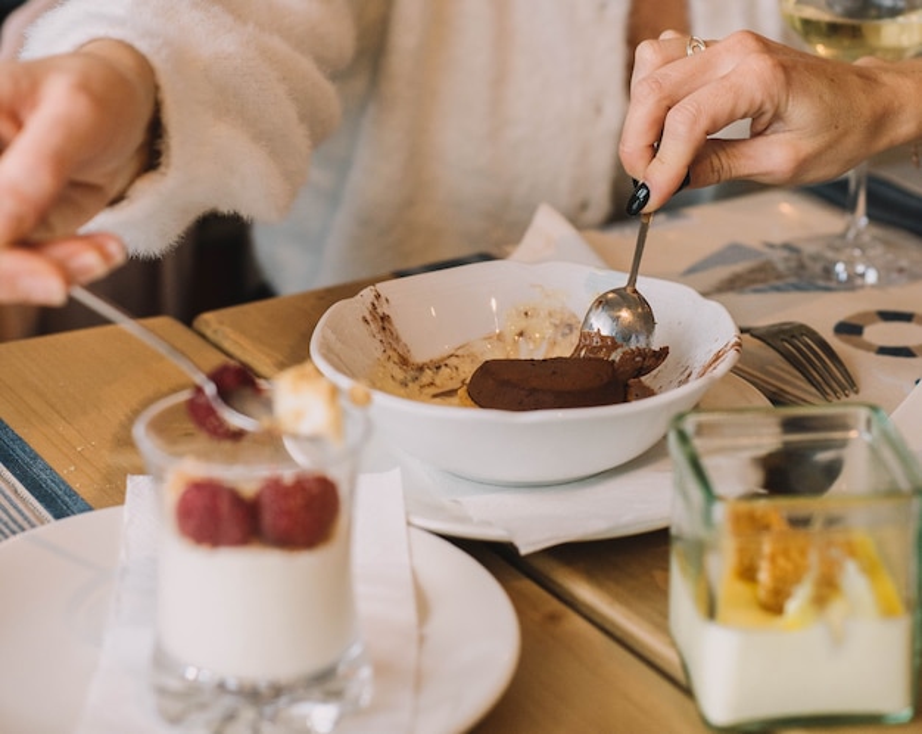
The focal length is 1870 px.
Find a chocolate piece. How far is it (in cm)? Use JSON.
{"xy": [547, 383], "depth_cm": 70.7}
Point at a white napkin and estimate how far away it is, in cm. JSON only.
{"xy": [564, 503], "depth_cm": 69.2}
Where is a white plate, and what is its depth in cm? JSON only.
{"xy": [460, 523], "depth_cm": 67.2}
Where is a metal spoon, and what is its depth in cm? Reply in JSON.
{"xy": [180, 360], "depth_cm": 59.2}
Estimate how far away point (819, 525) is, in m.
0.57
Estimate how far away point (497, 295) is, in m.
0.82
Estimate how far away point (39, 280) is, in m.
0.60
